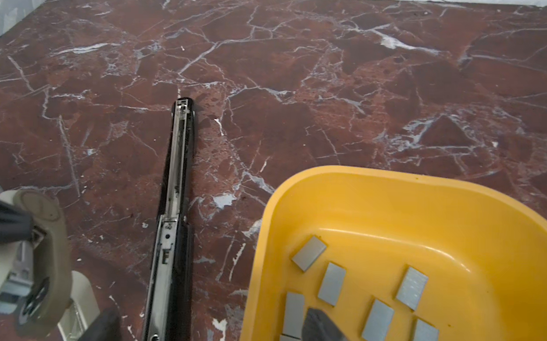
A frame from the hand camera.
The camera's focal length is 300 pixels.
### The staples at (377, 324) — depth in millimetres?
224 millimeters

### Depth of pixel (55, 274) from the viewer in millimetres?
111 millimeters

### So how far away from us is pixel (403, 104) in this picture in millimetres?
351 millimeters

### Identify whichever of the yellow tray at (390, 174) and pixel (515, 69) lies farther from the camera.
Pixel (515, 69)

